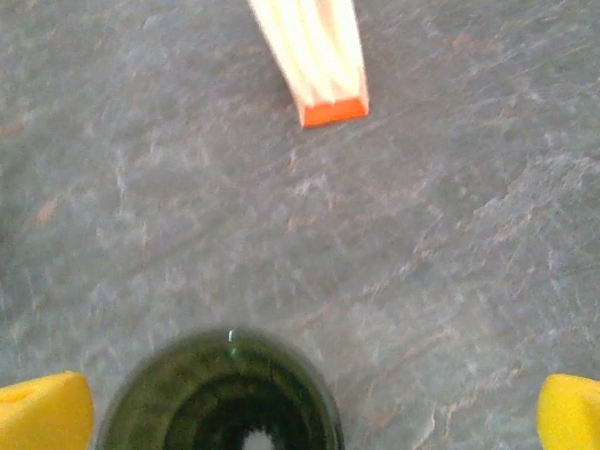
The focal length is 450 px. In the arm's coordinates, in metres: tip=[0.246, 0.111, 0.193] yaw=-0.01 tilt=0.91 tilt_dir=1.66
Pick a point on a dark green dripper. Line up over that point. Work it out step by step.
Dark green dripper: pixel (226, 419)
Where the gripper would land: (354, 424)
Error right in the picture ≈ -0.072 m
Error up in the picture ≈ 0.002 m
Picture right, in the arm's axes = (cos(yaw), sin(yaw)) = (cos(-0.01), sin(-0.01)) = (1.000, -0.010)
Picture up, in the arm's axes = (-sin(yaw), cos(yaw)) = (0.010, 1.000)
Move = error right × picture right + error up × picture up = -0.072 × (1.000, -0.010) + 0.002 × (0.010, 1.000) = (-0.072, 0.003) m
Goal = tip + move = (0.246, 0.111) + (-0.072, 0.003) = (0.174, 0.114) m
Length of the move = √((-0.072)² + 0.003²) = 0.072 m
Lined up already (within 0.02 m)? 0.072 ≥ 0.02, so no
